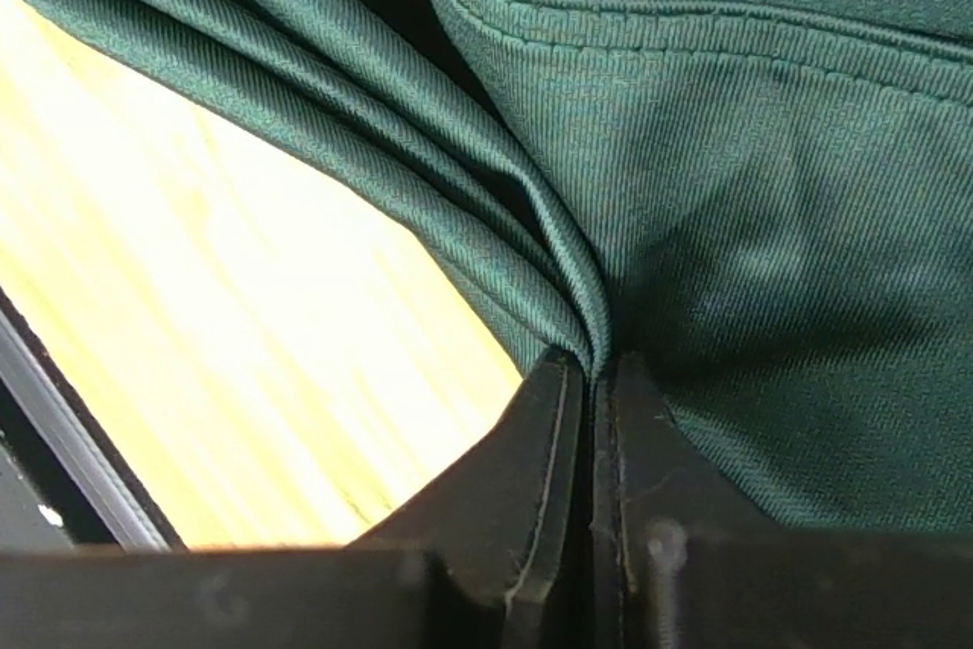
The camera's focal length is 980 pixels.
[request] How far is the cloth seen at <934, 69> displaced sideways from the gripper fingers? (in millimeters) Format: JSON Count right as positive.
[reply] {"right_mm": 42}
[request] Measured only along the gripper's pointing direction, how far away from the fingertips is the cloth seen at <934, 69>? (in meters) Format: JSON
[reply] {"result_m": 0.010}
